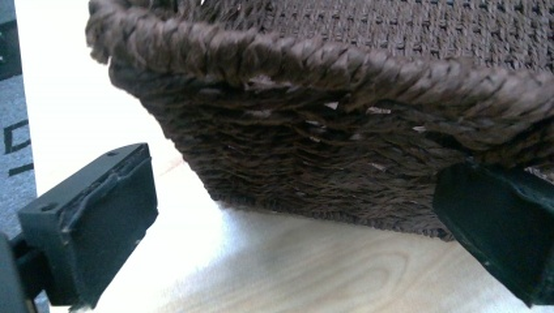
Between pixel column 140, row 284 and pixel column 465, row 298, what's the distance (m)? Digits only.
0.174
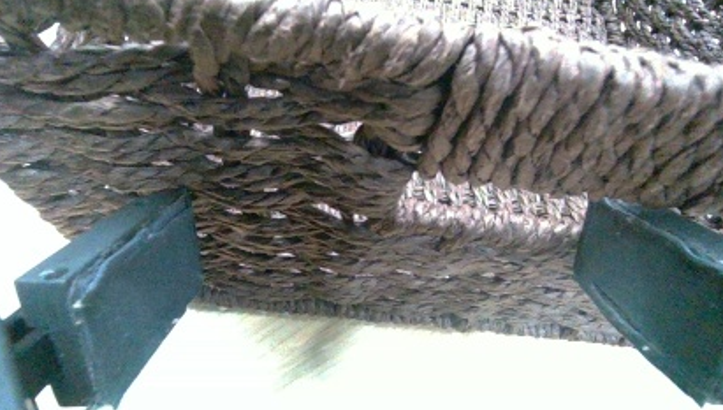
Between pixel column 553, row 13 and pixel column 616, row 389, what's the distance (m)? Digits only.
0.272
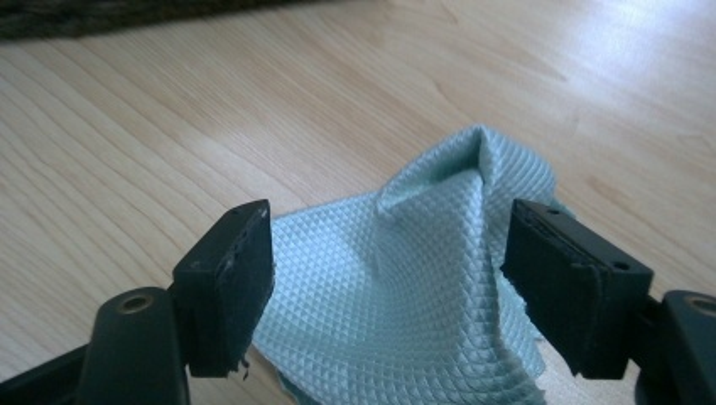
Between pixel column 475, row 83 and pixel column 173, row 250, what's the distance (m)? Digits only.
0.174
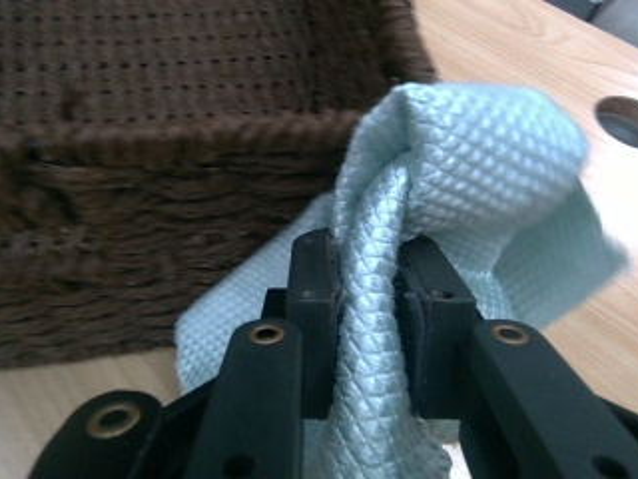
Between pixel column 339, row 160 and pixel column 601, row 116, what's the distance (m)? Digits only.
0.270
